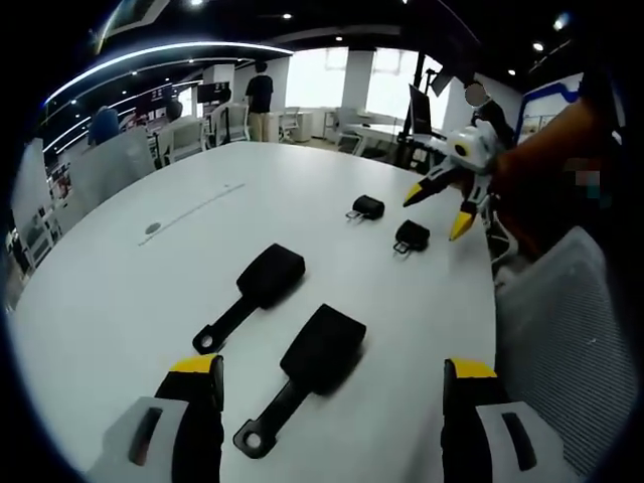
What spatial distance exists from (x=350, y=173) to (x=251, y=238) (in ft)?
1.210

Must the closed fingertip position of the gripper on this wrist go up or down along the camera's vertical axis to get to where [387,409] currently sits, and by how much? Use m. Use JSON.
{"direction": "down", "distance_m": 0.072}

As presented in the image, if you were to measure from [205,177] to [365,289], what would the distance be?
546 mm

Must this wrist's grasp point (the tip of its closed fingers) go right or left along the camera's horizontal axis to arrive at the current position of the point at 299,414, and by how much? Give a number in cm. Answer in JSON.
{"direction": "left", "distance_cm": 3.0}

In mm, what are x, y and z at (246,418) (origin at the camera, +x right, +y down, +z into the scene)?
(-71, 132, 128)

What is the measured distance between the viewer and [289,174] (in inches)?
20.46

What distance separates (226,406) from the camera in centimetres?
13.2

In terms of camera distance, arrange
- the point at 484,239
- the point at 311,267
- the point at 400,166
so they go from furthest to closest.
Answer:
1. the point at 400,166
2. the point at 484,239
3. the point at 311,267

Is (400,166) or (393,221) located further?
(400,166)

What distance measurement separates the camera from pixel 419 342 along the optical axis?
0.197 metres

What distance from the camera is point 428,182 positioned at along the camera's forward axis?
0.308m

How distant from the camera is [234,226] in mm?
324

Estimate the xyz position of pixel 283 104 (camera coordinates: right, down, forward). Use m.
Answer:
(-1.188, -3.725, 4.090)

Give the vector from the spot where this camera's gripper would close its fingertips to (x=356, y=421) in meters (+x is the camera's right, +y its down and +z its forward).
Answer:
(0.017, 0.076, 0.021)

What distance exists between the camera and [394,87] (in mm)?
3049

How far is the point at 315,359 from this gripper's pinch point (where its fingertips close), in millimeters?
47

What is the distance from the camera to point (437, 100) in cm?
277.8

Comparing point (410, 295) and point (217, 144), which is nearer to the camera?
point (410, 295)

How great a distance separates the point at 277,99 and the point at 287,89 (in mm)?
375

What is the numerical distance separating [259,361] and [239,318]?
0.052m

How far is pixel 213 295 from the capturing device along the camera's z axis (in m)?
0.219

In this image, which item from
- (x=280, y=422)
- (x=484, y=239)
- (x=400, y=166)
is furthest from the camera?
(x=400, y=166)

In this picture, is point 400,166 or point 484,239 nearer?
point 484,239

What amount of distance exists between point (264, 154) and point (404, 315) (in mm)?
717

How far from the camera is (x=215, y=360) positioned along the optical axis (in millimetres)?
86

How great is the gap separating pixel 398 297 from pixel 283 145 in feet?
2.716

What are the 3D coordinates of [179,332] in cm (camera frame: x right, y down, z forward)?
(-16.4, 8.0, 17.6)
